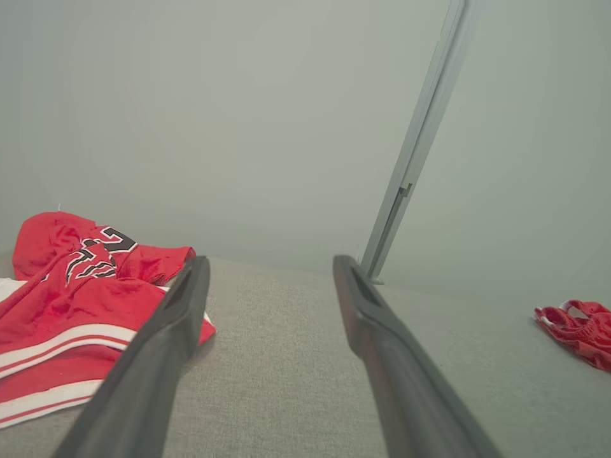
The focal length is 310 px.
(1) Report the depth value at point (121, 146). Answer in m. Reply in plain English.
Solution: Close to 0.662 metres.
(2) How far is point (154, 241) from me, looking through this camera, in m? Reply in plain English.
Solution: Depth: 0.754 metres.
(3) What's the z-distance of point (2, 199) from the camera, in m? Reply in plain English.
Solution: Point (2, 199) sits about 0.673 metres away.
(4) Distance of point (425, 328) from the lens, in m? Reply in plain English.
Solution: 0.422 metres, roughly.
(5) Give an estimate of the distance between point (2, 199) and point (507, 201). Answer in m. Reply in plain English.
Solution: Approximately 1.237 metres.
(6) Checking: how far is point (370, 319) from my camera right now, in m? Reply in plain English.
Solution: Roughly 0.078 metres.
